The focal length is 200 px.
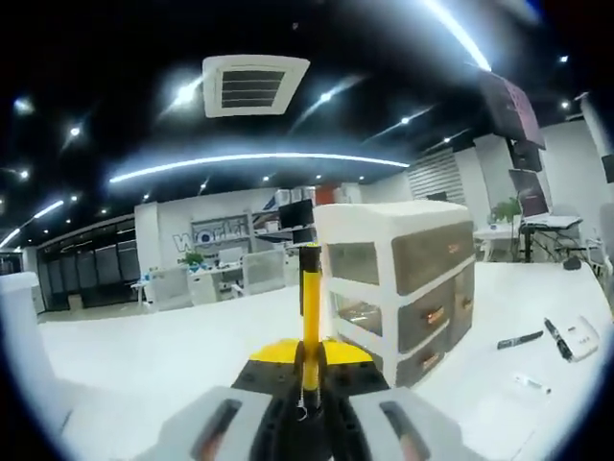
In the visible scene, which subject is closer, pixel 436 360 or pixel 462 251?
pixel 436 360

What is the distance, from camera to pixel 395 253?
173 millimetres

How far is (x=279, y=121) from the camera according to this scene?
2.67m

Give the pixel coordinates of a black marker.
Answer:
[518, 340]

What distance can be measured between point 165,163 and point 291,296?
3.52 m

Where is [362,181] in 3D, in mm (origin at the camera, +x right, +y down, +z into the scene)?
(1529, -1832, 5801)

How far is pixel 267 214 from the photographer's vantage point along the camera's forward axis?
515.6 cm

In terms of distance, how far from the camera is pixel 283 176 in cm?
500.9

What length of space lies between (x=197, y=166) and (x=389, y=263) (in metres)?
4.34

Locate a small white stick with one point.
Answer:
(530,384)

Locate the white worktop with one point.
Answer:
[145, 355]

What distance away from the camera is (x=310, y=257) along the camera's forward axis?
0.10 m

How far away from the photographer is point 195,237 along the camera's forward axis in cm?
437.0

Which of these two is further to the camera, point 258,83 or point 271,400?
point 258,83

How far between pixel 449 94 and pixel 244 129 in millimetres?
3312

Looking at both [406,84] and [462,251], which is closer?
[462,251]

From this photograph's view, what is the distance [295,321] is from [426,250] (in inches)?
16.52

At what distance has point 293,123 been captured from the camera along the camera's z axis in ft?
9.10

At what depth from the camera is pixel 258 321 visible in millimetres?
546

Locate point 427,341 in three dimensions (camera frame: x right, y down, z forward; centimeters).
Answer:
(14.1, 12.0, 19.6)
